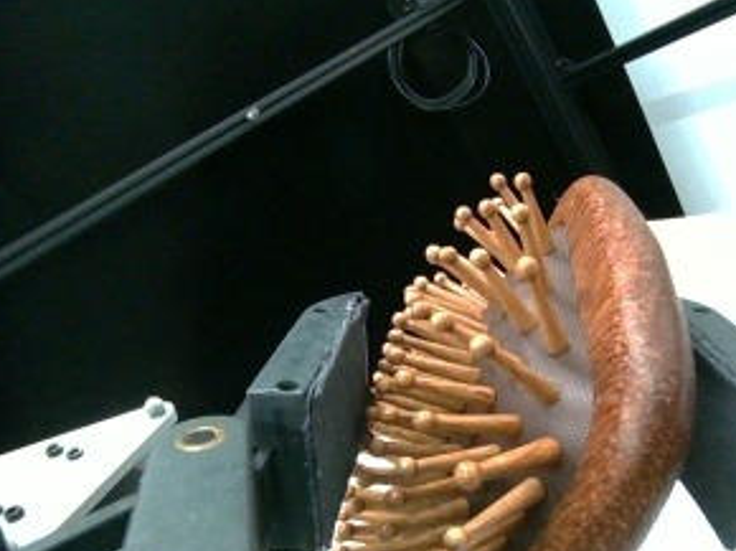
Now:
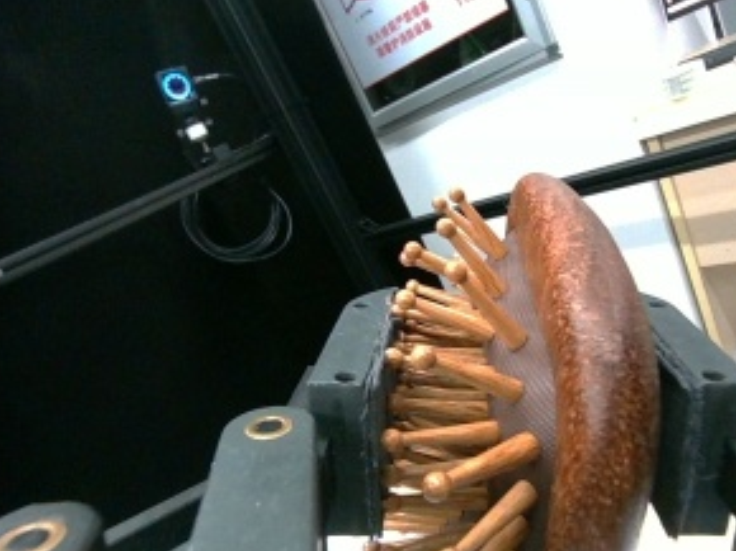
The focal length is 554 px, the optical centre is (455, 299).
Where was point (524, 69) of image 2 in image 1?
out of view
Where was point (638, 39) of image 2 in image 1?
out of view
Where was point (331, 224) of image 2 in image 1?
[527, 67]
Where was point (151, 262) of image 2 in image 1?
[366, 109]
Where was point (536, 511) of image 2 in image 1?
on the gripper
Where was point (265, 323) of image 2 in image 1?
[465, 171]
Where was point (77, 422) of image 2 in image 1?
[317, 248]
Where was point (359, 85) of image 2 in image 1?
out of view
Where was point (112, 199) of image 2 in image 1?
[333, 48]
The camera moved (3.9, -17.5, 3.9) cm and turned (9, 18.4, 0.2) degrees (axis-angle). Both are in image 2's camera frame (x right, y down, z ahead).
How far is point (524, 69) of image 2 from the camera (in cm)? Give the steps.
Same point in image 1: out of view, so can't triangulate
Depth: about 127.1 cm
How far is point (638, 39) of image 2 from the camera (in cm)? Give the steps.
Same point in image 1: out of view, so can't triangulate
Depth: about 128.4 cm
